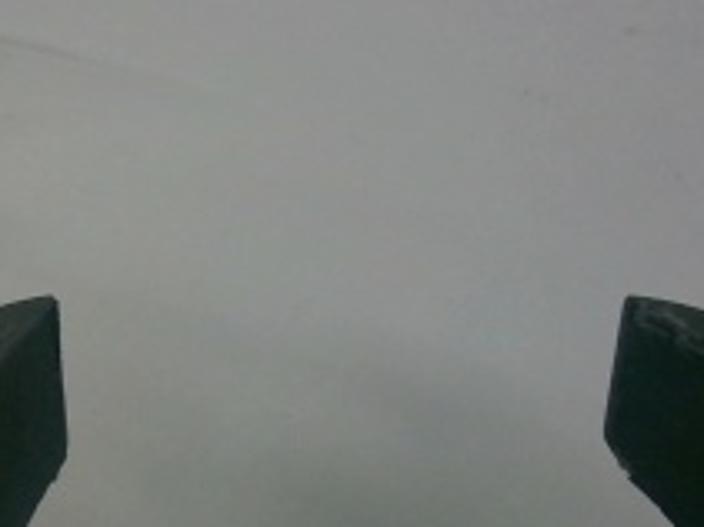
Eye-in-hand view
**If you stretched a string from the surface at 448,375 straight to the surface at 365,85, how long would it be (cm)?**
About 10.6cm

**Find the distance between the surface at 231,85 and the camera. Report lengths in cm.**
About 23.6cm

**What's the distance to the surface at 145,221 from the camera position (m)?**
About 0.200m

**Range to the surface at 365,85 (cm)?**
About 23.9cm

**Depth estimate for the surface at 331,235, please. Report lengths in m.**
About 0.201m

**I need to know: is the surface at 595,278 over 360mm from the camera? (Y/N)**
N

